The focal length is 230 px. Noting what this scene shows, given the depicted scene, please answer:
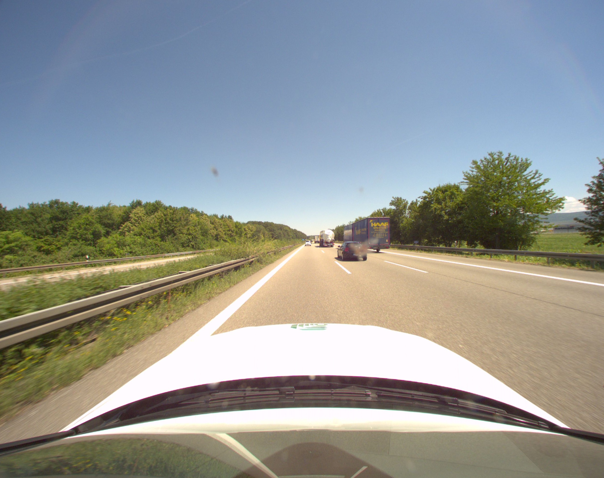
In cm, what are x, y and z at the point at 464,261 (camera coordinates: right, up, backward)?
(1033, -153, -1476)

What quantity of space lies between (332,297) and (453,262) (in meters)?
11.6

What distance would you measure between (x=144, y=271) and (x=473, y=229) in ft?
97.6

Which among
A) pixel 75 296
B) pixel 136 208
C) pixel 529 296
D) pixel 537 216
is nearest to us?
pixel 75 296

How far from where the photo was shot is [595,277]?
825 centimetres

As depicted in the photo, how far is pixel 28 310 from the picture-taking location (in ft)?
9.28

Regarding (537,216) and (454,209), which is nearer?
(537,216)

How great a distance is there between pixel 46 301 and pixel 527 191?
30071mm

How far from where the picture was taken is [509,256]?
17770 millimetres

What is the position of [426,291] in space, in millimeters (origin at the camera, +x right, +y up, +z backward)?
(3448, -1525, -6488)

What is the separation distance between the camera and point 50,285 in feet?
11.0

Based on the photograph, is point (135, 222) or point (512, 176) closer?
point (512, 176)

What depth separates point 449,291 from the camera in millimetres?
6498

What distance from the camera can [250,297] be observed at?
610 centimetres

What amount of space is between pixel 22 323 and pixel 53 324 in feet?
0.98

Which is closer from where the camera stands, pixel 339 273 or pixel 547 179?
pixel 339 273

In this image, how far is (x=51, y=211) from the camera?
65593mm

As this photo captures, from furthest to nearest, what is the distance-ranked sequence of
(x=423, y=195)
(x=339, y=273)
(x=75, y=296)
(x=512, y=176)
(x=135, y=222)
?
(x=135, y=222) > (x=423, y=195) > (x=512, y=176) > (x=339, y=273) > (x=75, y=296)

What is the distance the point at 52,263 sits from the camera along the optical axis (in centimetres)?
2229

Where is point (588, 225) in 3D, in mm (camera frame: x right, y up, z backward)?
(17529, 764, -14033)

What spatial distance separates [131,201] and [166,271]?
6953cm

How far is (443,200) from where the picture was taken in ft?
97.7

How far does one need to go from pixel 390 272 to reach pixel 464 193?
823 inches
